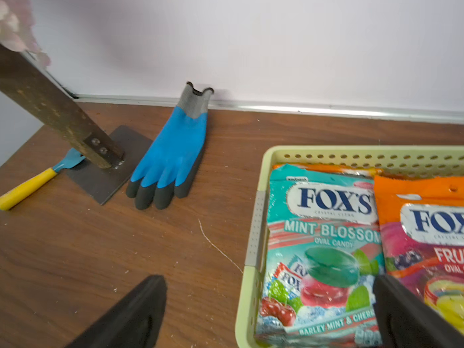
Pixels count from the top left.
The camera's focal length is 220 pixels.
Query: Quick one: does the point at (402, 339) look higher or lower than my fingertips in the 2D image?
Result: Lower.
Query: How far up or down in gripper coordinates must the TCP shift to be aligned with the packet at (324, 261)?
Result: 8.9 centimeters down.
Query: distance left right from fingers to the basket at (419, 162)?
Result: 20.2 centimeters right.
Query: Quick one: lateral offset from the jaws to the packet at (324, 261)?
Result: 6.2 centimeters right.
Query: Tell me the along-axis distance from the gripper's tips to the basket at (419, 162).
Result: Roughly 19.4 centimeters.
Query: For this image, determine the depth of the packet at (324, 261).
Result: Roughly 21.6 centimeters.
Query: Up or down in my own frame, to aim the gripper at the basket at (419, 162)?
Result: Down.
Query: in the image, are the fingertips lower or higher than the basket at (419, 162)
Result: Lower.
